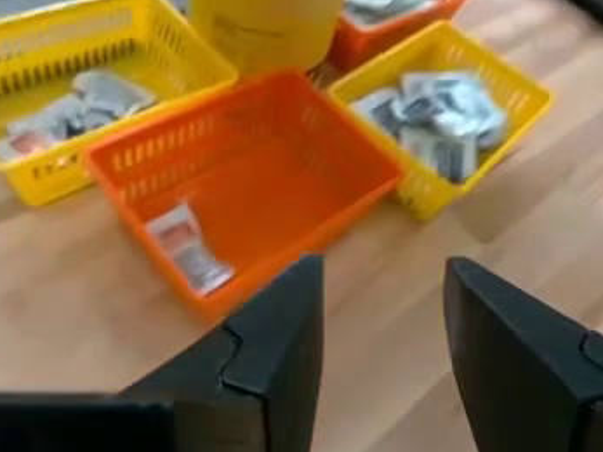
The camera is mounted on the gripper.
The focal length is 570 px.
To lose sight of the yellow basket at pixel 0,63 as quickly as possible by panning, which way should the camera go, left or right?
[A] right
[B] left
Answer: A
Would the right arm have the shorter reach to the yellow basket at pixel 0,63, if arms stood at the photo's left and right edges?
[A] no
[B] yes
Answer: A
